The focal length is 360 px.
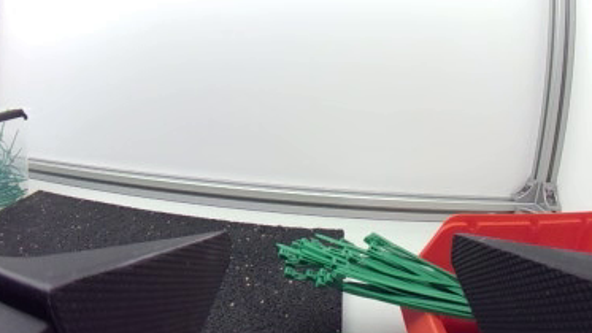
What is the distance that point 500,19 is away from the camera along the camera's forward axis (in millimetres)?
521

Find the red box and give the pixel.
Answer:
(549, 238)

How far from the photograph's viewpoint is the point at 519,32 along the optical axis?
52.0 cm

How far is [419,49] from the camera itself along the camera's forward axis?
56.2cm

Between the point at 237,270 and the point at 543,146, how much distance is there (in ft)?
1.795

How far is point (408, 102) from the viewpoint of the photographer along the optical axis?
588 mm

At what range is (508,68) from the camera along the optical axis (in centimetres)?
54.2

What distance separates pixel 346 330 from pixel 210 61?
49.7 cm

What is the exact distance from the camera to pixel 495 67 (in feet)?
1.791

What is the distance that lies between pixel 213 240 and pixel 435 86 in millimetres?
566

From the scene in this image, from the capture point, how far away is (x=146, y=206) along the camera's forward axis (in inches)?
24.06

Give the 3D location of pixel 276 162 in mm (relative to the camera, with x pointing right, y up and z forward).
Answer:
(-34, 7, 648)

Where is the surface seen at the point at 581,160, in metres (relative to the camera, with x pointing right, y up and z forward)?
(0.464, 0.003, 0.457)

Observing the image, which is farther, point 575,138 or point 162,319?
point 575,138

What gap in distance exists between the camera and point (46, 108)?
0.694 m

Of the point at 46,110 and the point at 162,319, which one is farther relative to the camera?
the point at 46,110

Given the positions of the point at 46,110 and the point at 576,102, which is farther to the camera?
the point at 46,110

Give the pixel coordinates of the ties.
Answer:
(369,270)

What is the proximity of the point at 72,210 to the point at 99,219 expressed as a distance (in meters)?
0.074
